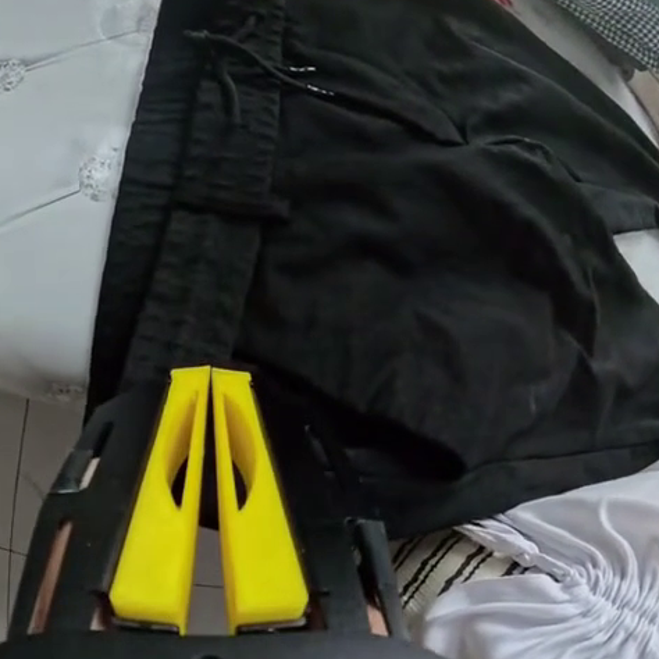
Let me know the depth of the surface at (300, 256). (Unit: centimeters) 27.5 centimeters
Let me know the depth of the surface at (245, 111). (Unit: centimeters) 26.2 centimeters
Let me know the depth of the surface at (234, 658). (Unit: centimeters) 4.2 centimeters
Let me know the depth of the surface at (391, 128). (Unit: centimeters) 32.1 centimeters
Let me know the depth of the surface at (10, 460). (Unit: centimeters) 88.8 centimeters
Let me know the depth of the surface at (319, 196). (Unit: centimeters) 28.4 centimeters
